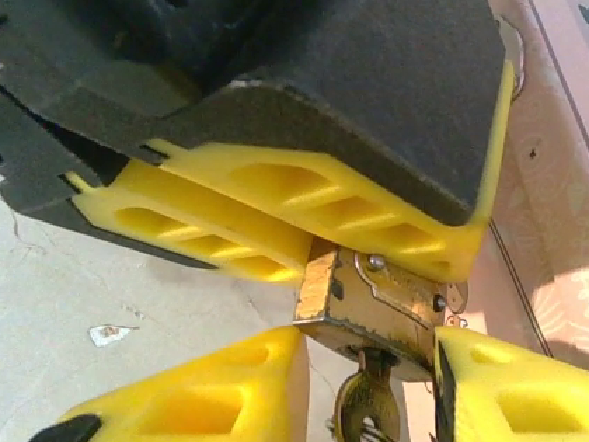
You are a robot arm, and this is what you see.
wrist camera: gripper needs up or down to point at the padlock at 376,300?
up
how far r the fingers from the key at 369,420
0.010 m
